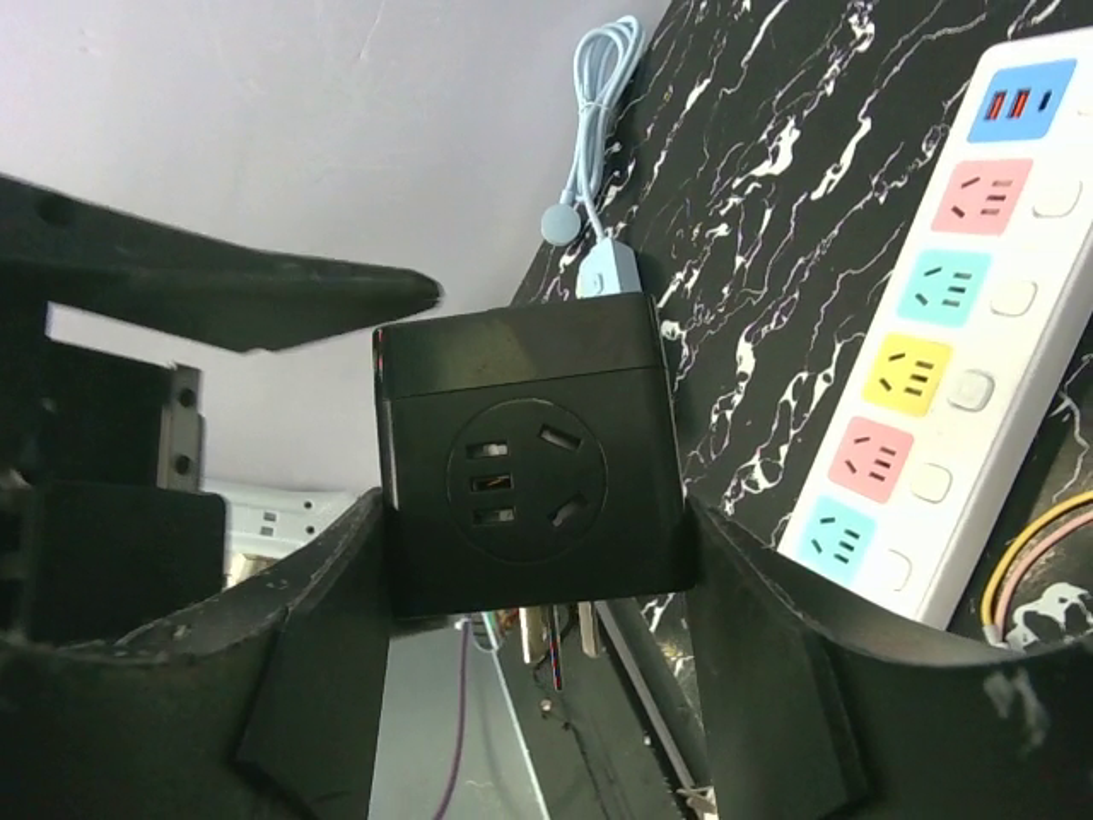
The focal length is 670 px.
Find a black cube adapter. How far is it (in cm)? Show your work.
Location: (533, 491)
Opposite edges: (511, 307), (545, 602)
Size in pixels = √((545 − 511)² + (602 − 307)²) = 297 px
Real size ≈ 5.8 cm
Depth = focal length × real size ÷ size in pixels = 670 × 5.8 ÷ 297 = 13.1 cm
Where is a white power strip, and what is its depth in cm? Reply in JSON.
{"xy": [984, 308], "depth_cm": 28.2}
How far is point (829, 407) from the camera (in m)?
0.369
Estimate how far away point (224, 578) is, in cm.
18.9
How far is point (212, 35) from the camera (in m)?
0.549
